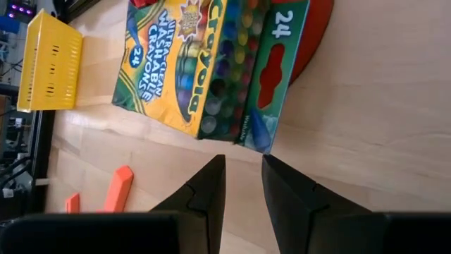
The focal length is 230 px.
* **the orange stick at (122, 176) left or right of hand:** Left
* **Up or down in image to aim the gripper at the orange stick at (122, 176):** Down
* **the orange stick at (122, 176) depth (from camera):** 0.233 m
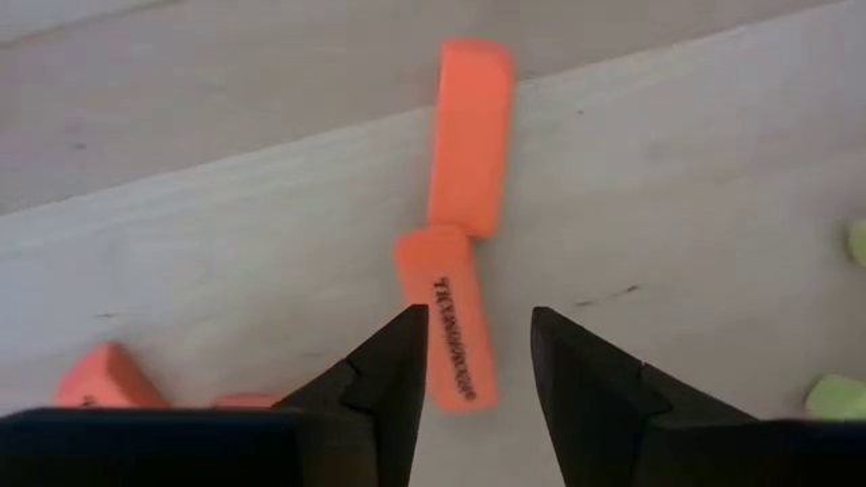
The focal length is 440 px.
* **the orange rectangular eraser printed TICONDEROGA at (435, 250) left or right of hand:** Left
* **Up or down in image to aim the gripper at the orange rectangular eraser printed TICONDEROGA at (435, 250):** Up
* **the orange rectangular eraser printed TICONDEROGA at (435, 250) depth (from camera):** 0.125 m
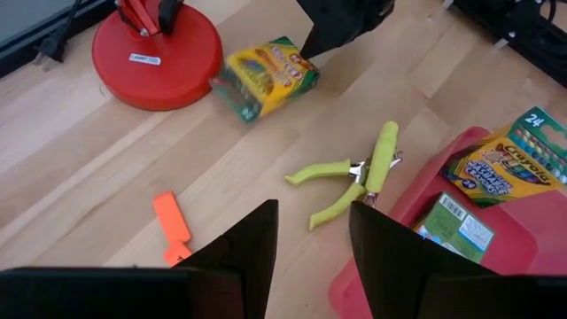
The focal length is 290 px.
* **the orange rectangular eraser printed TICONDEROGA at (166, 207) left or right of hand:** Left
* **the orange rectangular eraser printed TICONDEROGA at (166, 207) depth (from camera):** 0.294 m
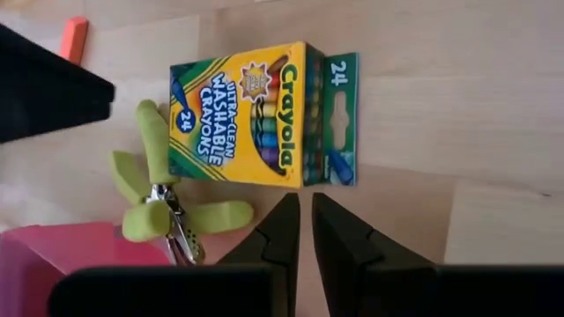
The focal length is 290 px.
* **the yellow-green handle at (153, 128) left or right of hand:** Left
* **the crayon box at (253, 109) depth (from camera):** 0.156 m
